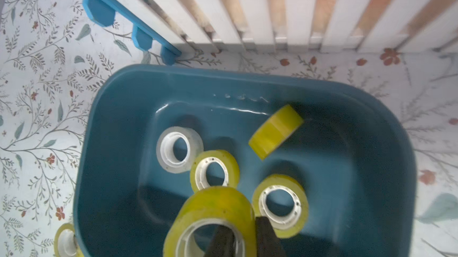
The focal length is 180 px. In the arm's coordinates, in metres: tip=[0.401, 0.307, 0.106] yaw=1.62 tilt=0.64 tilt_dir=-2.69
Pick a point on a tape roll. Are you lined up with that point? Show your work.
Tape roll: at (287, 225)
Going straight down, the gripper lands at: (244, 228)
Offset right in the image ≈ 0.019 m
Offset up in the image ≈ -0.022 m
Image right, in the arm's axes = (cos(yaw), sin(yaw)) = (cos(1.62), sin(1.62)) = (-0.049, 0.999)
Image up, in the arm's axes = (-sin(yaw), cos(yaw)) = (-0.999, -0.049)
Move = offset right × image right + offset up × image up = 0.019 × (-0.049, 0.999) + (-0.022) × (-0.999, -0.049) = (0.021, 0.020) m
New position = tip + move = (0.401, 0.307) + (0.021, 0.020) = (0.422, 0.327) m
Distance to move = √(0.021² + 0.020²) = 0.029 m
Lined up (within 0.02 m)? 0.029 ≥ 0.02, so no
